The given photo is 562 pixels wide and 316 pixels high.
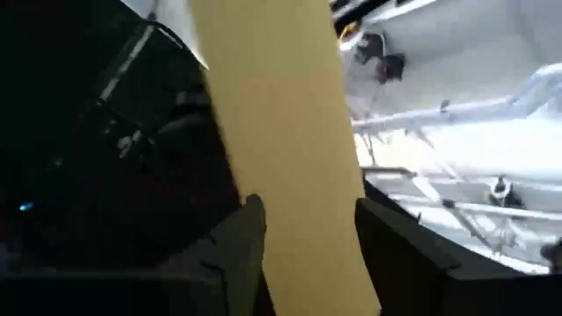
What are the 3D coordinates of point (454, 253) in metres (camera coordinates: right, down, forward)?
(0.039, 0.021, 0.064)

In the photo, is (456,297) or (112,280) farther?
(456,297)

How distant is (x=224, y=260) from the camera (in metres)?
0.060

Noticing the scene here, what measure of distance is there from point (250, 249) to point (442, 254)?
4.7 centimetres

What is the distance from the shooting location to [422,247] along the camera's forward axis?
0.218ft

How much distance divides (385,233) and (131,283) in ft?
0.221

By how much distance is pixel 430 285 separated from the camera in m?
0.062

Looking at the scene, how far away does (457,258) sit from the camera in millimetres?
61

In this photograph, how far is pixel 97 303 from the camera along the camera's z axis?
0.113 ft

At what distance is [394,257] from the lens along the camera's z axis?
77mm

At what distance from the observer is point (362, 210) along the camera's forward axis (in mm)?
99

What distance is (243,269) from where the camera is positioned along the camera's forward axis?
0.231 ft

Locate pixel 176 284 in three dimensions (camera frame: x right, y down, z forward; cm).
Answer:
(-1.4, 1.6, 3.6)

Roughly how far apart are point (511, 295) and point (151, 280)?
0.051 meters

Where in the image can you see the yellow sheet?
(281,132)
